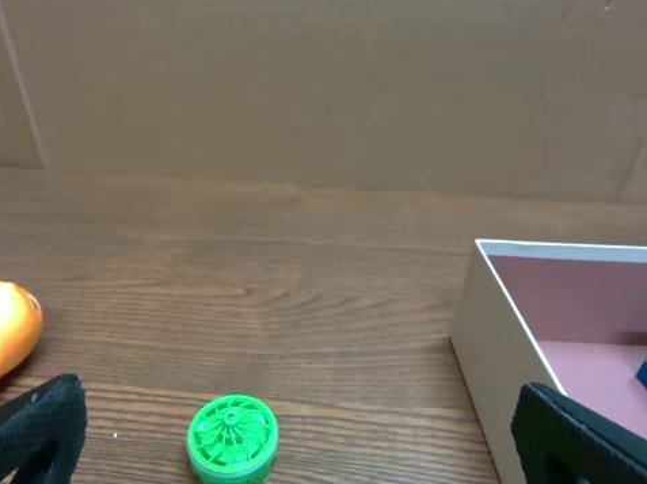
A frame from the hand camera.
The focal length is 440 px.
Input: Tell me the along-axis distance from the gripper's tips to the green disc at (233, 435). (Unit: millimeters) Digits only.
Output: 99
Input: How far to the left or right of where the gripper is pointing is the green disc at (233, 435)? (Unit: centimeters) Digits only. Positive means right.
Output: -3.8
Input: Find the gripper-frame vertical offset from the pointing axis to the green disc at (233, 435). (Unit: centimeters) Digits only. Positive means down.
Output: 13.1
